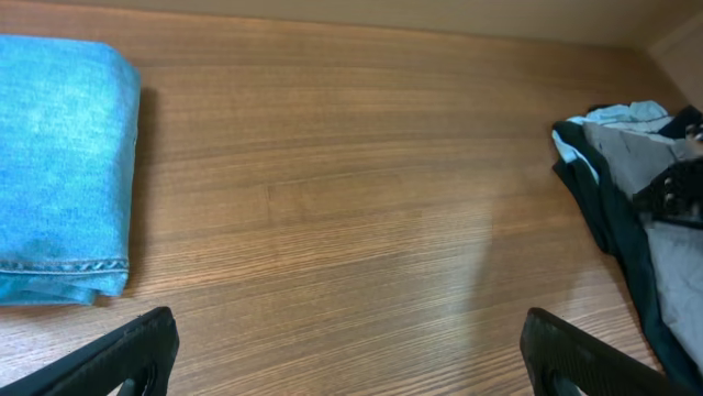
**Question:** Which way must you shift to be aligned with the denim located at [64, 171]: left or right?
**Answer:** left

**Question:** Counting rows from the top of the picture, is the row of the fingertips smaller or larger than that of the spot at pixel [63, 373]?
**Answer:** smaller

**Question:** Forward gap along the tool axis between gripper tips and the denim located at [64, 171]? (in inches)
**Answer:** 8.2

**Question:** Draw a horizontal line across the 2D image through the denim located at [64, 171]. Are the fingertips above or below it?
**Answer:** below

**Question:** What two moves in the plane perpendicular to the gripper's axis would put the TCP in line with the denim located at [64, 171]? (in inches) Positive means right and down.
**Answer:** -9.6, 1.5

